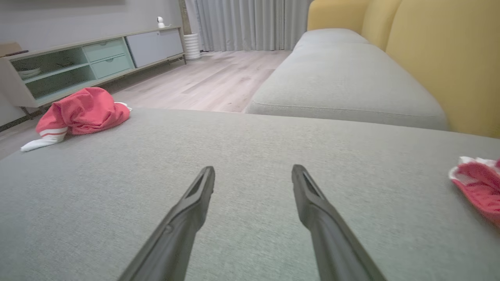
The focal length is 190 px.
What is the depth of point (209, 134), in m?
0.35
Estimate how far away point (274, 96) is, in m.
0.59
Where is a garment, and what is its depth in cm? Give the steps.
Pixel: (84, 111)
Edges: (67, 97), (77, 135)
Apparent span = √((77 - 67)² + (135 - 97)²) = 39 px
Actual span ≈ 8.0 cm
Distance from the camera = focal length × actual span / apparent span = 190 × 8.0 / 39 = 39.0 cm
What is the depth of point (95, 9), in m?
1.95
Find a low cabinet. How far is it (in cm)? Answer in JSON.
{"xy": [78, 62], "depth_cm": 170.1}
